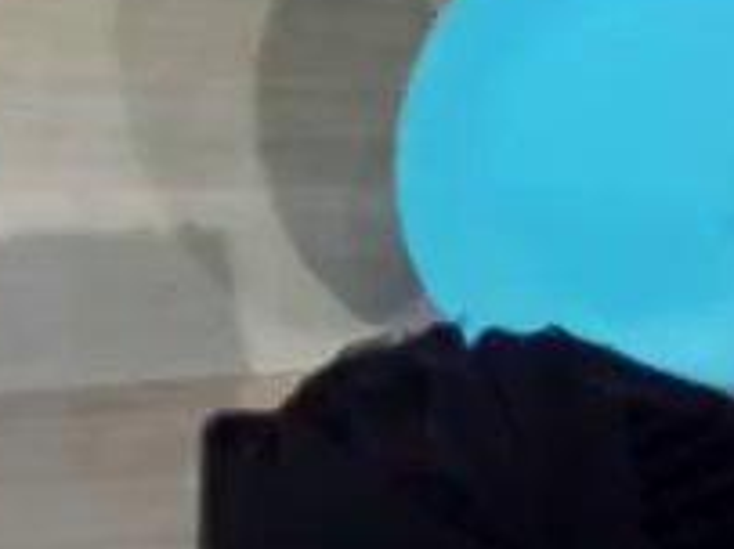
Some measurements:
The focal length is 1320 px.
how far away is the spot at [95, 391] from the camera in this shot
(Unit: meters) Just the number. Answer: 0.301
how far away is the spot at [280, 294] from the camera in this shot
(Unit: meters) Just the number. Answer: 0.323
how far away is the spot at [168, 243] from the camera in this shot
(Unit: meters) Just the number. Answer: 0.306
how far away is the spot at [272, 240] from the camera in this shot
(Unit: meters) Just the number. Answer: 0.320
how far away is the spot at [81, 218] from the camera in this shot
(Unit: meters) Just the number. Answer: 0.295
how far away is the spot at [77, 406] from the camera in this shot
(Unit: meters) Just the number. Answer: 0.299
